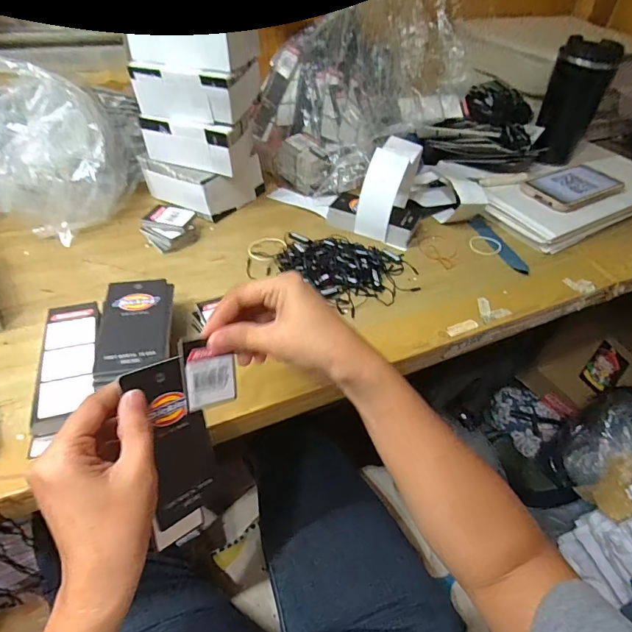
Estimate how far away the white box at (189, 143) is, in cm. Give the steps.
Edges: (144, 144), (252, 143)
Physical span parallel to the image plane ≈ 13.3 cm
Span in pixels = √((252 − 144)² + (144 − 143)²) = 108 px
Focal length ≈ 410 px
Distance = focal length × physical span / span in pixels = 410 × 13.3 / 108 = 50.5 cm
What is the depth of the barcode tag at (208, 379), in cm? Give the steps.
Edges: (201, 339), (201, 410)
Physical span parallel to the image plane ≈ 4.9 cm
Span in pixels = 410 − 339 = 71 px
Distance = focal length × physical span / span in pixels = 410 × 4.9 / 71 = 28.3 cm
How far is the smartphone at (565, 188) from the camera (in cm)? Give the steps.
Edges: (520, 184), (623, 188)
Physical span parallel to the image plane ≈ 14.9 cm
Span in pixels = √((623 − 520)² + (188 − 184)²) = 103 px
Distance = focal length × physical span / span in pixels = 410 × 14.9 / 103 = 59.3 cm
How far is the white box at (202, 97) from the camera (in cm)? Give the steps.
Edges: (134, 93), (259, 91)
Physical span parallel to the image plane ≈ 14.6 cm
Span in pixels = √((259 − 134)² + (93 − 91)²) = 125 px
Distance = focal length × physical span / span in pixels = 410 × 14.6 / 125 = 47.9 cm
